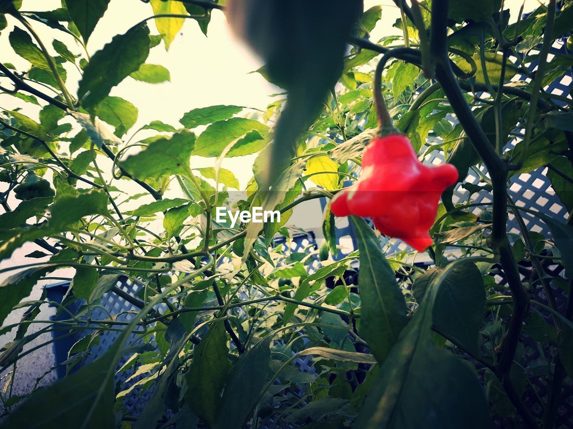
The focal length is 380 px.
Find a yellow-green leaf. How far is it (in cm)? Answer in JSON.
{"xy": [321, 168], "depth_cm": 32.9}
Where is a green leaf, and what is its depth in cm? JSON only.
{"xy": [378, 294], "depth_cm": 20.5}
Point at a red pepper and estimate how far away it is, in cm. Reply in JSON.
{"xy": [397, 191], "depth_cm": 18.5}
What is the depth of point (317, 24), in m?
0.129
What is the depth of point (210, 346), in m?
0.300
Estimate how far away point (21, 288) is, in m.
0.277
